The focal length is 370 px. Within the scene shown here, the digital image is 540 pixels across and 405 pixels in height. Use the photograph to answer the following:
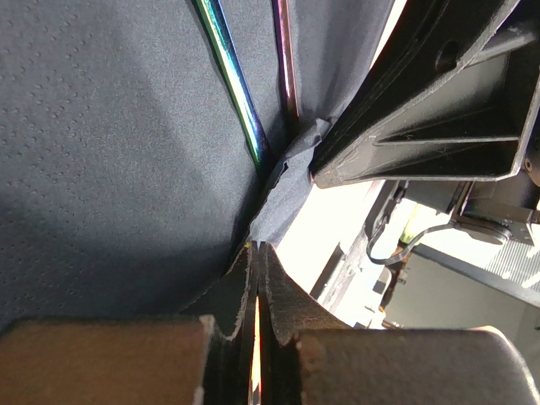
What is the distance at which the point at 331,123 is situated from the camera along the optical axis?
0.576 ft

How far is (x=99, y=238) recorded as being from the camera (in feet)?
0.263

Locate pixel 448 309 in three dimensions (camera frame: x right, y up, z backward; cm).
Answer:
(193.7, -116.5, -399.1)

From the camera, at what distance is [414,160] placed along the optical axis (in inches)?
6.33

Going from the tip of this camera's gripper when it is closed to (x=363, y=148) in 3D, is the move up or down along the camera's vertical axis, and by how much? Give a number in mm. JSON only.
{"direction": "up", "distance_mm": 43}

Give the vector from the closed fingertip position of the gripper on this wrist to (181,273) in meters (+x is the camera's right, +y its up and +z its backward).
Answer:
(-0.023, -0.003, 0.032)

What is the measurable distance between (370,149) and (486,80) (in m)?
0.046

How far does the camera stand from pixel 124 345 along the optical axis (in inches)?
1.22

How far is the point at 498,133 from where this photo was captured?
13.3cm

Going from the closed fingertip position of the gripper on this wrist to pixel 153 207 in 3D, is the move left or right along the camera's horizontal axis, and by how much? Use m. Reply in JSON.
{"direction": "left", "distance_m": 0.024}

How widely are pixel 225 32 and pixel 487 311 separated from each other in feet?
15.354

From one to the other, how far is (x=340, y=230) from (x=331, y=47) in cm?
18.9

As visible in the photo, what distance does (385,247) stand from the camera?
0.476 m

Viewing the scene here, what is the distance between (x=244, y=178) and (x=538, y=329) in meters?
4.790

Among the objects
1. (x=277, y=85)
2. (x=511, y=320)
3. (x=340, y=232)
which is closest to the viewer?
(x=277, y=85)

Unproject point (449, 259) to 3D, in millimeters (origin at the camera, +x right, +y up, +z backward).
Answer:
(2015, -636, -4136)

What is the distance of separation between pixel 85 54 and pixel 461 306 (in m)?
4.605

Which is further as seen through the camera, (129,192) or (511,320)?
(511,320)

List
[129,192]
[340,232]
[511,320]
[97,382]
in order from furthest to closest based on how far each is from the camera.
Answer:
1. [511,320]
2. [340,232]
3. [129,192]
4. [97,382]

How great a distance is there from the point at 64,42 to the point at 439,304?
453.3 cm

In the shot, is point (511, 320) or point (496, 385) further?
point (511, 320)

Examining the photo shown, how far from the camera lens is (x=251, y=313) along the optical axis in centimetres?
8.0

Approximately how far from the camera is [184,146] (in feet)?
0.304

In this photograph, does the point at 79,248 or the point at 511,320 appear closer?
the point at 79,248

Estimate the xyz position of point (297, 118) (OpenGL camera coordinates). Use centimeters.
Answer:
(1.0, 3.2, -14.1)

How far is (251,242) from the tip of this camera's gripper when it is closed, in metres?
0.010

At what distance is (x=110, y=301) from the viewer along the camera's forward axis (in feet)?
0.301
